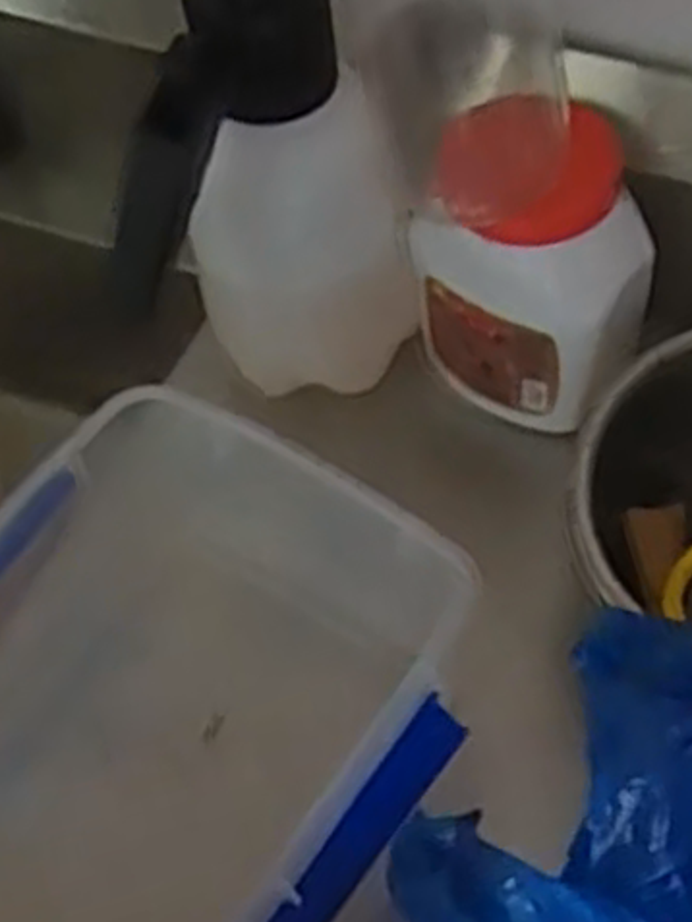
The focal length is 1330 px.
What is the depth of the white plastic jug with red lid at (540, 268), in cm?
75.8
